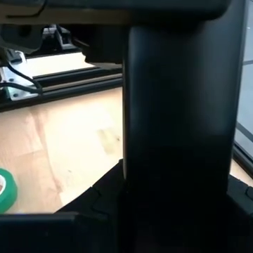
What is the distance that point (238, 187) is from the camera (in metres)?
0.072

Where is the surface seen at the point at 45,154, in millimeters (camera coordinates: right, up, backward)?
(-133, -46, -383)

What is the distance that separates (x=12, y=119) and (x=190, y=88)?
43.3 cm

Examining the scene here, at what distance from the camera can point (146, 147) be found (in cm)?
6.9

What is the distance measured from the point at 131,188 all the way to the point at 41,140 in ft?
1.189

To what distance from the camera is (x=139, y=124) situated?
2.65 inches

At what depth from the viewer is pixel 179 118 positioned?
2.57 inches

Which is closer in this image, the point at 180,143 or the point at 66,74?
the point at 180,143

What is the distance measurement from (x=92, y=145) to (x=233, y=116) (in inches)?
13.93

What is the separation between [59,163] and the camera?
373mm

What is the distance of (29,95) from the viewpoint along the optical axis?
45.5cm

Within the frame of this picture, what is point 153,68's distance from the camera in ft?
0.204

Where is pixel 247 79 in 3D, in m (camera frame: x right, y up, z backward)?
(1.316, 0.511, -2.413)

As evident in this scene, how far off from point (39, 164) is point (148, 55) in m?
0.347

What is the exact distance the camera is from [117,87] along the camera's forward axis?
0.541 meters

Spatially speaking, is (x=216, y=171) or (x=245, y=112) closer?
(x=216, y=171)

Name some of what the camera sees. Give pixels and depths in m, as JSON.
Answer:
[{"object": "long black bar", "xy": [176, 175], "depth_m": 0.069}]

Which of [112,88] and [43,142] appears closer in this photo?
[43,142]
